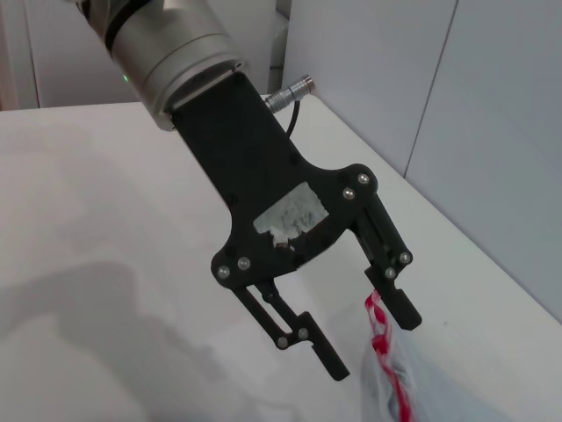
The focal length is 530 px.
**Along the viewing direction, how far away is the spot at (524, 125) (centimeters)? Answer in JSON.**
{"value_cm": 49.8}

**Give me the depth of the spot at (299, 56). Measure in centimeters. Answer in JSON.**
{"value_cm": 89.0}

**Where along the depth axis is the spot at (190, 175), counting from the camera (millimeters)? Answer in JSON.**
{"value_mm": 624}

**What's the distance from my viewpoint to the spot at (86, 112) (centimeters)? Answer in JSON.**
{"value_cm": 71.5}

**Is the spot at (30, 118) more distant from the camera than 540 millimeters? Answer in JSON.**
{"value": true}

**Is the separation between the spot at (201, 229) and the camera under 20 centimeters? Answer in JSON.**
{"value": false}

